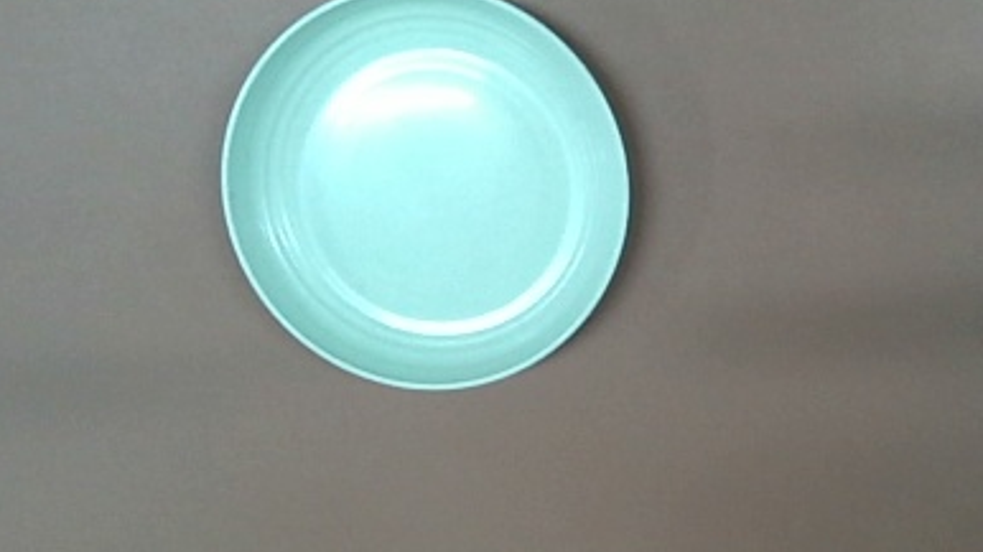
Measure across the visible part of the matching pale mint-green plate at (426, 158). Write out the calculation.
Actual span ≈ 19.8 cm
Edges: (222, 185), (627, 185)
Apparent span = 627 - 222 = 405 px
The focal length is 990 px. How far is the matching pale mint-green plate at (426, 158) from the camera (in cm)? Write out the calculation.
Distance = focal length × actual span / apparent span = 990 × 19.8 / 405 = 48.4 cm
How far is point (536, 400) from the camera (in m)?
0.531
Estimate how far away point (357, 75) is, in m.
0.485
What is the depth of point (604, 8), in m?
0.483
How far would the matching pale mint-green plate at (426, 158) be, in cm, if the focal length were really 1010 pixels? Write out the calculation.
Distance = focal length × actual span / apparent span = 1010 × 19.8 / 405 = 49.4 cm
